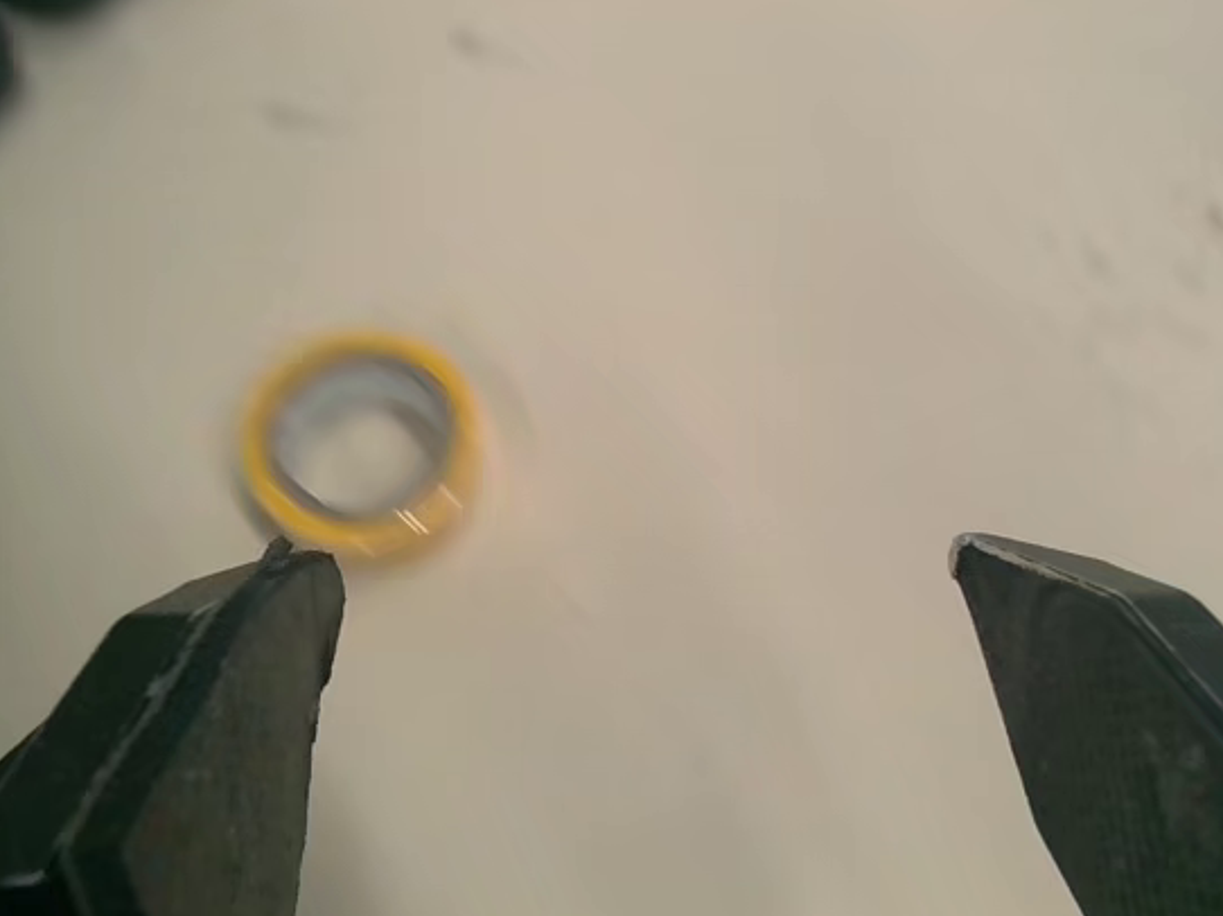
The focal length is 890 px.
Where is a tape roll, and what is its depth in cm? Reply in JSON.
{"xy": [402, 375], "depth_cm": 18.7}
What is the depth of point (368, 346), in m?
0.185
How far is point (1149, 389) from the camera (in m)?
0.218
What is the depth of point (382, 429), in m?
0.190
